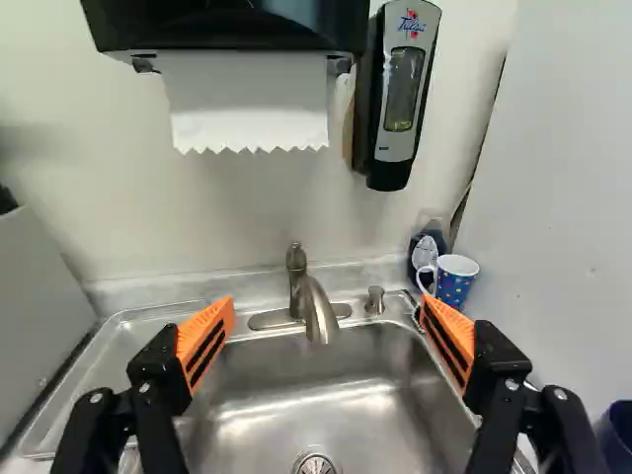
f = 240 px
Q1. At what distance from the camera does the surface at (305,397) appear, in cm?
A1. 60.7cm

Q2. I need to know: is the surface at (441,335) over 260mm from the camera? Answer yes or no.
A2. No

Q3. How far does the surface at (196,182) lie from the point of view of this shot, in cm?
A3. 50.3cm

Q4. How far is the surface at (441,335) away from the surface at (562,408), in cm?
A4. 6.1cm

